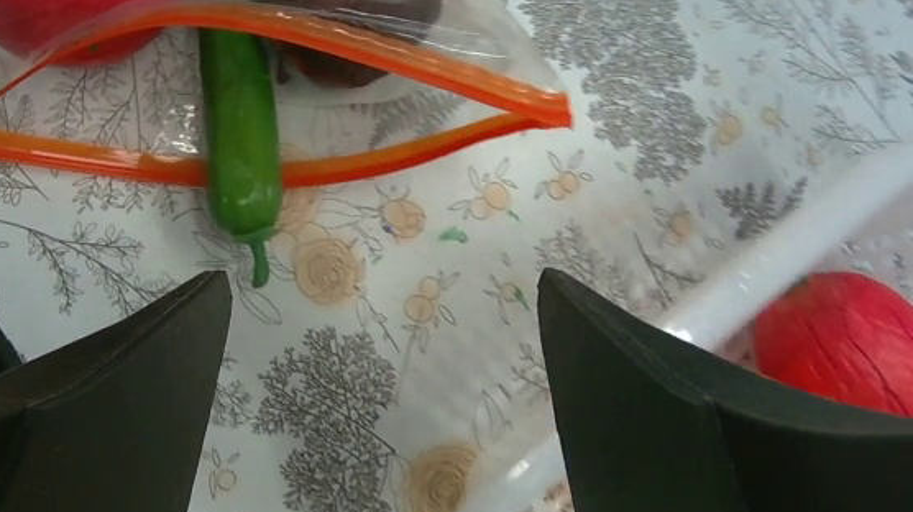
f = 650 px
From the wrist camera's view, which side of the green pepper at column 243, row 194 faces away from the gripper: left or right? left
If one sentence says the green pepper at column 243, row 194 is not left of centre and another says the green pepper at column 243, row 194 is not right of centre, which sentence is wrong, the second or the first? the first
